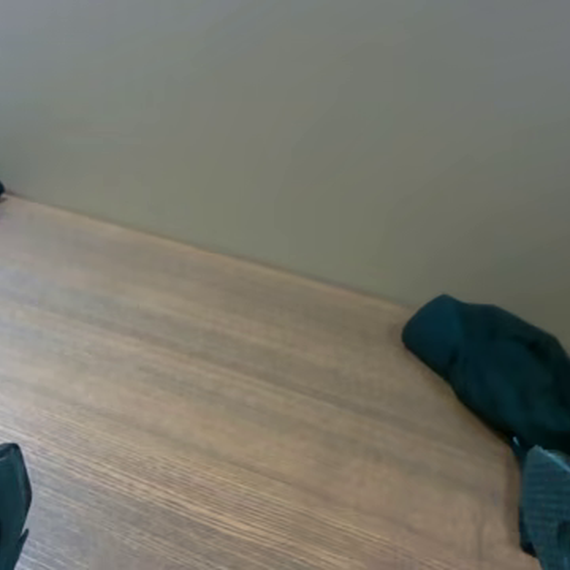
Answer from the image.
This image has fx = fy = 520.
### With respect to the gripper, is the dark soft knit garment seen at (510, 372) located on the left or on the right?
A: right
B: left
A: right

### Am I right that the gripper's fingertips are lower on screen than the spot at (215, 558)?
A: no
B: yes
A: no

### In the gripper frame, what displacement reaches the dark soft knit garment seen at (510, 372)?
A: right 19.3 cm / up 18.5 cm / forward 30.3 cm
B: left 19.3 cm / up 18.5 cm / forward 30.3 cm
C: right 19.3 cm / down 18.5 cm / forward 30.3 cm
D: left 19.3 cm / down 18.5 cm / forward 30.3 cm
C: right 19.3 cm / down 18.5 cm / forward 30.3 cm

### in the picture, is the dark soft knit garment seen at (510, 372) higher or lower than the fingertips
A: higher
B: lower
A: higher

